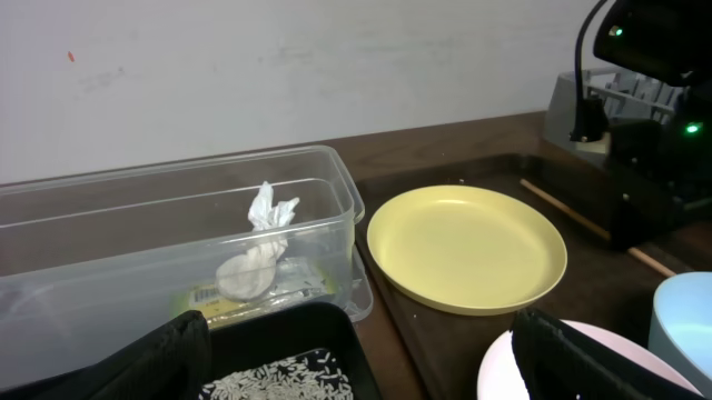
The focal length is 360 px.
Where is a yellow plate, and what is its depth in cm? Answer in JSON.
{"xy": [468, 250], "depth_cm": 35.8}
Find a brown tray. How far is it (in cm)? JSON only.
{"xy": [602, 296], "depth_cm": 30.6}
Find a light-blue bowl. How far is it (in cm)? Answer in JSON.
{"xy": [681, 323], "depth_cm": 26.2}
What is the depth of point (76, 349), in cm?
25.1
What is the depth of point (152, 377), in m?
0.077
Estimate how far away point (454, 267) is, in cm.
33.9
